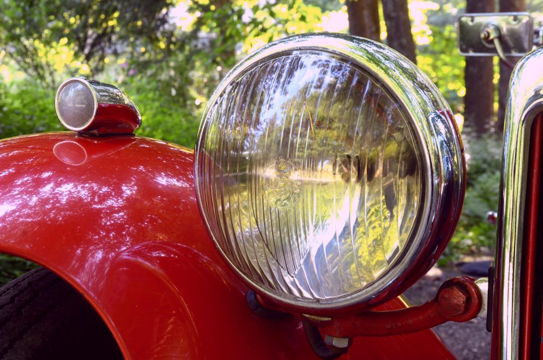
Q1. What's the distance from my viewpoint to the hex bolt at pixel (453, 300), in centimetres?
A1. About 66.1 centimeters.

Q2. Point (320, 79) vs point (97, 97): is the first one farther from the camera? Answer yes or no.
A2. No.

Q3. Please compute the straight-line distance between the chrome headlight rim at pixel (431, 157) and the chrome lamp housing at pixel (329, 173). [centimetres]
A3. About 11.1 centimeters.

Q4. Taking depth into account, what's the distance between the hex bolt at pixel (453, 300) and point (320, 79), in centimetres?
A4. About 19.8 centimeters.

